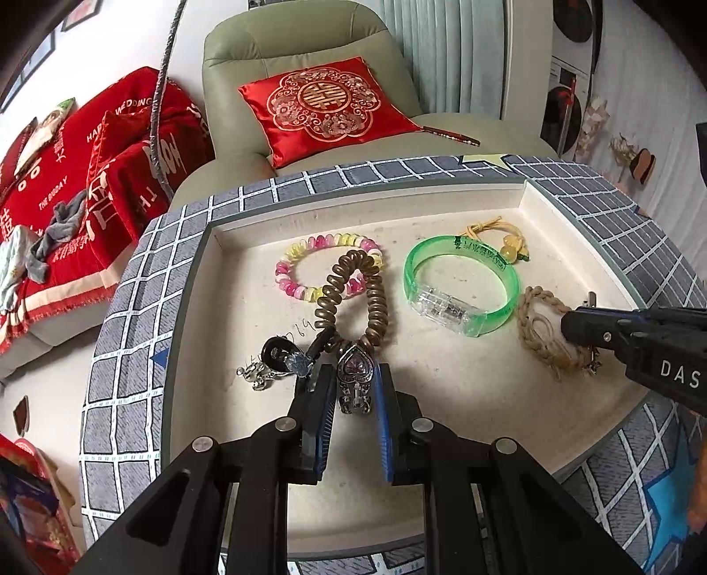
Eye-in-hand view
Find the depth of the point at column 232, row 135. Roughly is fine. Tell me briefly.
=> The depth of the point at column 232, row 135 is 0.69m.
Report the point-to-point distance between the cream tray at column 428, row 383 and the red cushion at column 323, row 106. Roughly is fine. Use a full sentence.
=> The Euclidean distance from the cream tray at column 428, row 383 to the red cushion at column 323, row 106 measures 0.72m.
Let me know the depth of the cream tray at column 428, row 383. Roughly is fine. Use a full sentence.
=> The depth of the cream tray at column 428, row 383 is 0.13m.
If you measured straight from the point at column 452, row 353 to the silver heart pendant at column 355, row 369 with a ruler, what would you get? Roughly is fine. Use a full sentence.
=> The distance of the point at column 452, row 353 from the silver heart pendant at column 355, row 369 is about 0.05m.
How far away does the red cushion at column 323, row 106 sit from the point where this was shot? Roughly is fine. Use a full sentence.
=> The red cushion at column 323, row 106 has a depth from the camera of 0.58m.
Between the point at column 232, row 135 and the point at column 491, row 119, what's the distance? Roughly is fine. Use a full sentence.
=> The distance from the point at column 232, row 135 to the point at column 491, row 119 is 0.82m.
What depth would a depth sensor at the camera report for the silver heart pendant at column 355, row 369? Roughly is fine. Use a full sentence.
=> The distance from the camera to the silver heart pendant at column 355, row 369 is 0.13m.
